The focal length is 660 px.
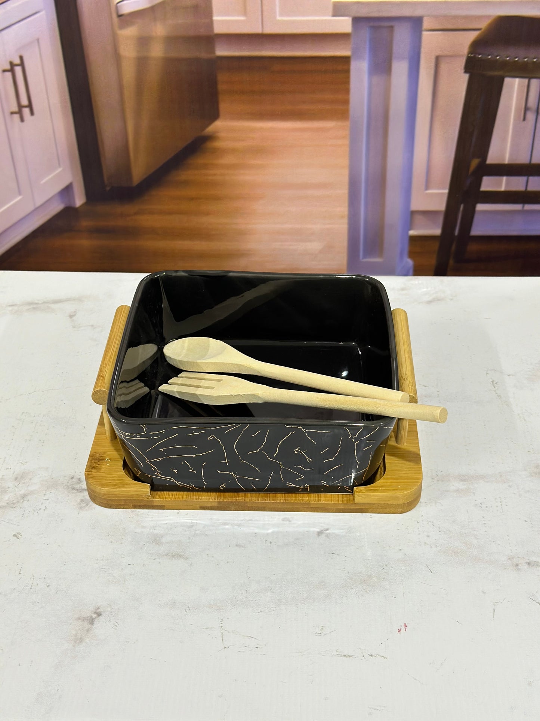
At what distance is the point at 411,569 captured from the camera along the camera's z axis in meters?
0.56

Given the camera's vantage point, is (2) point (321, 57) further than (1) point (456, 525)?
Yes

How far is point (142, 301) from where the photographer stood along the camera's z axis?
2.39ft

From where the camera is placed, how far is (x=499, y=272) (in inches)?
57.4

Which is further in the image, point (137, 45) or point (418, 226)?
point (418, 226)

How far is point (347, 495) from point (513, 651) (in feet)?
0.61

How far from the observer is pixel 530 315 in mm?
887

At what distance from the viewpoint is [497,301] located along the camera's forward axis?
0.92 metres

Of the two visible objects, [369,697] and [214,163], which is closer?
[369,697]

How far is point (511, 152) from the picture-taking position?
1.29 meters

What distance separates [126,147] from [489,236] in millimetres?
770

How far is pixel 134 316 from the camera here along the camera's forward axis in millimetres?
694

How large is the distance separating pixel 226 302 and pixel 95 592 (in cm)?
35

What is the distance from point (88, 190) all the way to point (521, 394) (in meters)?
0.97

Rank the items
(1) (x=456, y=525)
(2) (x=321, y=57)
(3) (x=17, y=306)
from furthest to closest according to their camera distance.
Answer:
(2) (x=321, y=57) → (3) (x=17, y=306) → (1) (x=456, y=525)

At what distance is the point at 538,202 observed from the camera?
4.45ft

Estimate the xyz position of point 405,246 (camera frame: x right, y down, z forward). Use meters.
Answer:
(0.29, -0.25, 1.44)

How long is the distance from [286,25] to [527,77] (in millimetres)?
445

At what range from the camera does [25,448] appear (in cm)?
70

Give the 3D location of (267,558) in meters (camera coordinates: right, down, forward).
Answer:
(0.00, 0.17, 0.58)

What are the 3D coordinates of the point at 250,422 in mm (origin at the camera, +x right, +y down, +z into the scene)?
(-16, 50, 541)

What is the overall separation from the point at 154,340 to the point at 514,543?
43cm

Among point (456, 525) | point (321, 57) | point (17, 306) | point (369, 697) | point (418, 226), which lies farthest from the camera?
point (418, 226)
